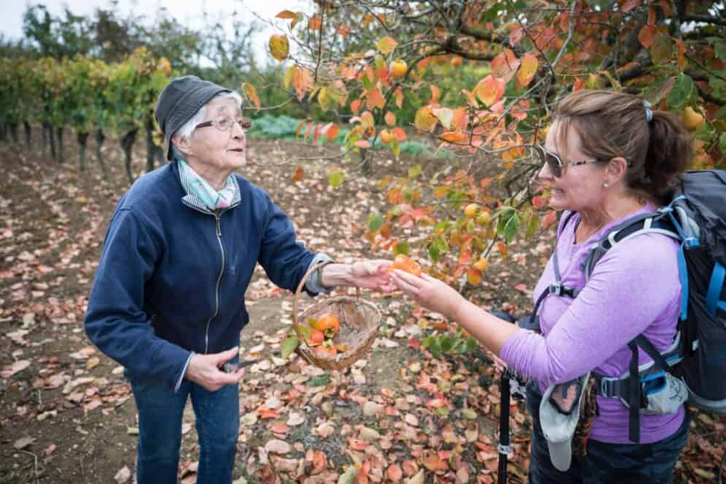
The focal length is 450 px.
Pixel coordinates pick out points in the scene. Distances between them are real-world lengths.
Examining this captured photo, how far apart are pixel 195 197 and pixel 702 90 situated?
311 centimetres

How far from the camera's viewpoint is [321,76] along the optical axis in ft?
9.29

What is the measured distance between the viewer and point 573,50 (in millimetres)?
3960

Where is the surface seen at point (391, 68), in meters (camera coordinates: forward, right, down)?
(2.61, 0.17, -1.02)

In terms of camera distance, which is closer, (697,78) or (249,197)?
(249,197)

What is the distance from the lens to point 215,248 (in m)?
1.94

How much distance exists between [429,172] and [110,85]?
7.19 metres

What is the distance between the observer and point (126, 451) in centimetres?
313

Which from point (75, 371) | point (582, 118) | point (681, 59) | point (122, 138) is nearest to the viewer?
point (582, 118)

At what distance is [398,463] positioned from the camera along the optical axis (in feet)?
9.57

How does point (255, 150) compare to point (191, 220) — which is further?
point (255, 150)

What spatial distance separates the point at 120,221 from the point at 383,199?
22.5 feet

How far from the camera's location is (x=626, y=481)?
5.56 feet

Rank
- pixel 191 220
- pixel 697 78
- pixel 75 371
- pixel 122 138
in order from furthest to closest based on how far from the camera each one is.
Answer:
1. pixel 122 138
2. pixel 75 371
3. pixel 697 78
4. pixel 191 220

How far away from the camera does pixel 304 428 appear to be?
3.14 meters

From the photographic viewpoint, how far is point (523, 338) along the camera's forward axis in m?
1.52

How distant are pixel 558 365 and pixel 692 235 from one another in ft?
1.88

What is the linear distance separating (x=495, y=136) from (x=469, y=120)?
0.61ft

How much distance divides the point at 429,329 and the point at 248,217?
2.62 m

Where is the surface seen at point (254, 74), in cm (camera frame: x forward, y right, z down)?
(1589, -387, -598)

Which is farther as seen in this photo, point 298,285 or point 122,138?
point 122,138

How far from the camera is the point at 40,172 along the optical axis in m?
10.5

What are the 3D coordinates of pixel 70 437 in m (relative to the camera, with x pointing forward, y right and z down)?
(3.25, -2.14, 1.43)
